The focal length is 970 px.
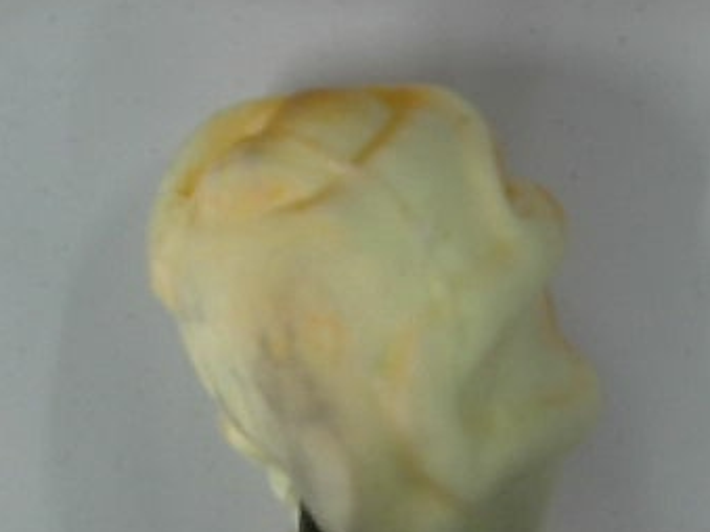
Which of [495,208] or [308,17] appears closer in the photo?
[495,208]

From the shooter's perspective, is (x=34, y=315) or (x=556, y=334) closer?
(x=556, y=334)

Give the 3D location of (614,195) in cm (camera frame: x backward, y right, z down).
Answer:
(-18.5, 4.9, -1.3)

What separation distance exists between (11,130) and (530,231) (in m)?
0.103

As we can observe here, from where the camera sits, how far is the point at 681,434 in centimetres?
20.1

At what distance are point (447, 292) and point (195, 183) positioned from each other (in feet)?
0.135

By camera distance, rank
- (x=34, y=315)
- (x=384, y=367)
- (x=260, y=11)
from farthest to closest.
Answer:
(x=34, y=315)
(x=260, y=11)
(x=384, y=367)

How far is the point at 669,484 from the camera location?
205mm

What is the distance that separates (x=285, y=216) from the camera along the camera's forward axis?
0.433 ft

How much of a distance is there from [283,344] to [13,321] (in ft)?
0.295

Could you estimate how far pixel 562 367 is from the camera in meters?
0.139

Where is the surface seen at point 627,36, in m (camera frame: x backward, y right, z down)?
(-0.175, 0.049, -0.042)

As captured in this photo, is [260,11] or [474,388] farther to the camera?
[260,11]

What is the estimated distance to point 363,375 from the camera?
12.6cm

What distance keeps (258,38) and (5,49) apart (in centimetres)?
4.8

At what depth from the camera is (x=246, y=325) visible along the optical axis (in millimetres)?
132

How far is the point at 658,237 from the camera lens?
7.37 inches

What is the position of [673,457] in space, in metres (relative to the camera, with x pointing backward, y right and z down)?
(-0.203, 0.064, 0.038)

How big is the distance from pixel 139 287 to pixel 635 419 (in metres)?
0.103

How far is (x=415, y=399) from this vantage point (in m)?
0.125

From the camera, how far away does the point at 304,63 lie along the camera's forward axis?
178 mm

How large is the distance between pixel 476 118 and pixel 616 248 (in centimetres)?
5.9

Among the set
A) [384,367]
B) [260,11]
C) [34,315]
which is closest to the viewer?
[384,367]
